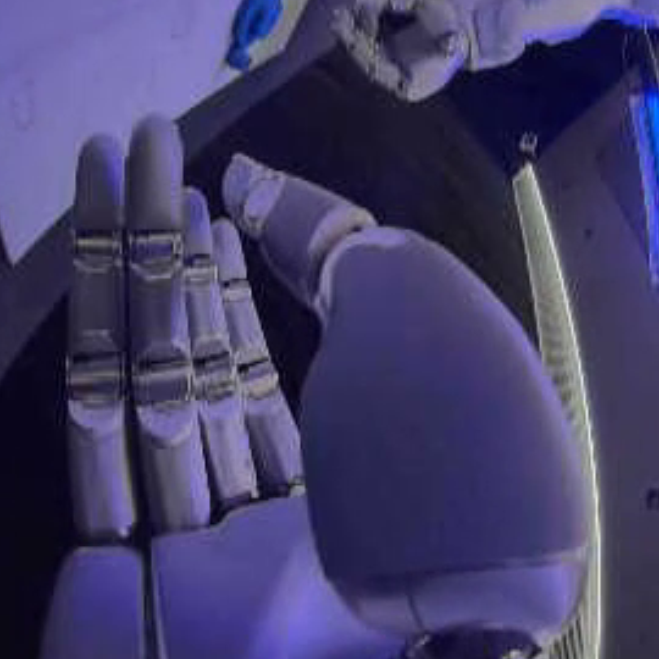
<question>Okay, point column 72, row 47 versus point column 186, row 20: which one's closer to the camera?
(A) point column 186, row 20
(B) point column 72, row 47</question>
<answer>(B) point column 72, row 47</answer>
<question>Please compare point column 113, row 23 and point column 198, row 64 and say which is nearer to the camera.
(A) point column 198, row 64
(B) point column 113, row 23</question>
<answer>(B) point column 113, row 23</answer>
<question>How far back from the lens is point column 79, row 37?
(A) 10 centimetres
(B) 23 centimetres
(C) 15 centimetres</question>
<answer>(A) 10 centimetres</answer>
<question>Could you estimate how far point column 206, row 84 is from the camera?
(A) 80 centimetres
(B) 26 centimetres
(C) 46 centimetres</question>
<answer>(B) 26 centimetres</answer>
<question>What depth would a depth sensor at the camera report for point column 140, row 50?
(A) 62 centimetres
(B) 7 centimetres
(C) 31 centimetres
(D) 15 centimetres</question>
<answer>(D) 15 centimetres</answer>
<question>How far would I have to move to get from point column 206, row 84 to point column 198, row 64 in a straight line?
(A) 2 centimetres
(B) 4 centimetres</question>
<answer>(B) 4 centimetres</answer>
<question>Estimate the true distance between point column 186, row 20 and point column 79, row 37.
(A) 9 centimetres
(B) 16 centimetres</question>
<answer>(A) 9 centimetres</answer>
